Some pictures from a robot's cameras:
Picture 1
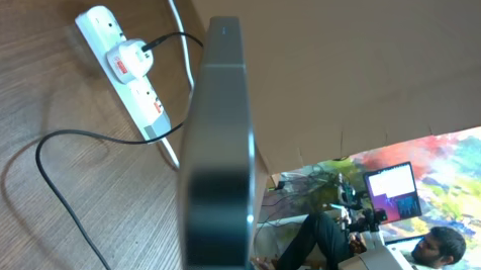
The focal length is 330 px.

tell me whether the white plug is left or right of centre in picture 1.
left

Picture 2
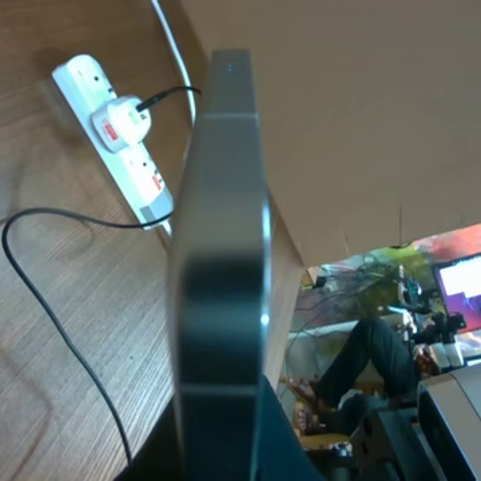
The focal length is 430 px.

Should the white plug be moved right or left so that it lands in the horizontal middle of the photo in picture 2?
right

